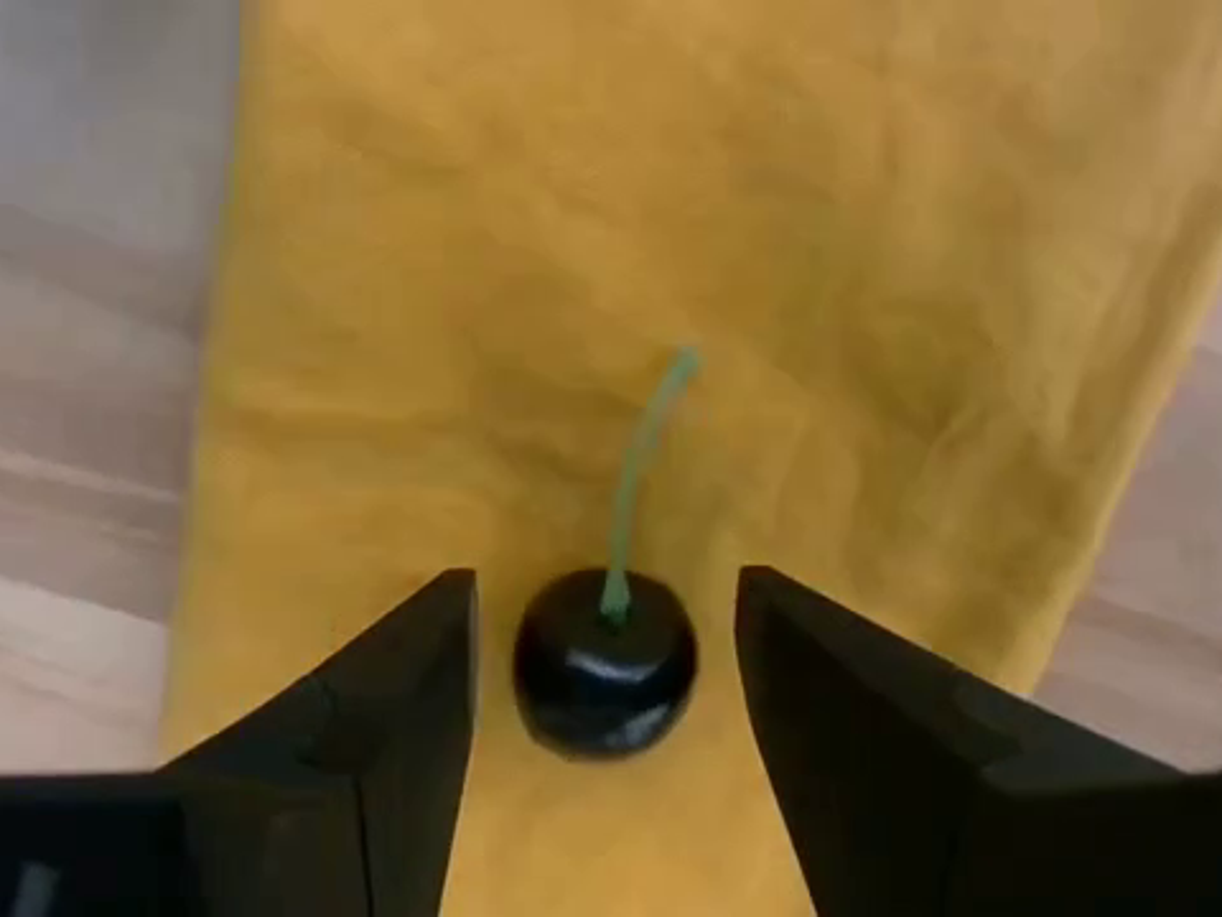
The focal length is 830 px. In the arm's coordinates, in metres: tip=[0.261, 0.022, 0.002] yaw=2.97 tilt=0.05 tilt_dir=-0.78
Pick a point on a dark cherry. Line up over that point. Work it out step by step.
Dark cherry: pixel (604, 655)
Where the gripper would land: (620, 602)
Gap right in the picture ≈ -0.002 m
Gap up in the picture ≈ -0.005 m
Picture right, in the arm's axes = (cos(yaw), sin(yaw)) = (cos(2.97), sin(2.97)) = (-0.985, 0.171)
Picture up, in the arm's axes = (-sin(yaw), cos(yaw)) = (-0.171, -0.985)
Move = gap right · picture right + gap up · picture up = -0.002 · (-0.985, 0.171) + (-0.005) · (-0.171, -0.985) = (0.003, 0.005) m
Target = tip + move = (0.261, 0.022) + (0.003, 0.005) = (0.264, 0.027) m
Distance to move = √(0.003² + 0.005²) = 0.006 m
Lined up before the move (within 0.02 m)? 0.006 < 0.02, so yes
